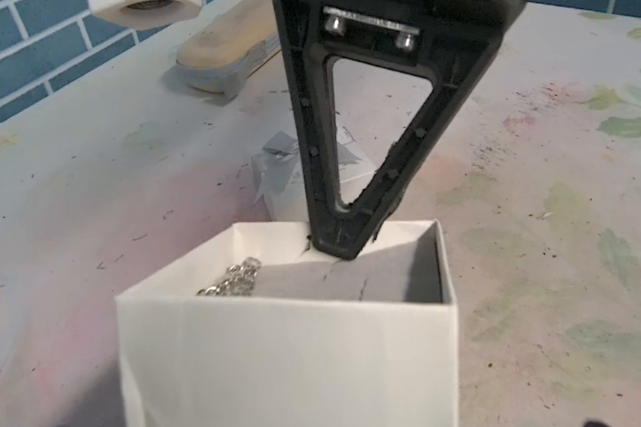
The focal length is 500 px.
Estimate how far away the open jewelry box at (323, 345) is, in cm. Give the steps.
Real size ≈ 6.6 cm
Edges: (118, 345), (459, 345)
Size in the image = 459 − 118 = 341 px
Depth = focal length × real size ÷ size in the image = 500 × 6.6 ÷ 341 = 9.7 cm
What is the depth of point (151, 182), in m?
0.393
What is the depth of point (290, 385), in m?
0.093
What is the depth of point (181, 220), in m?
0.360
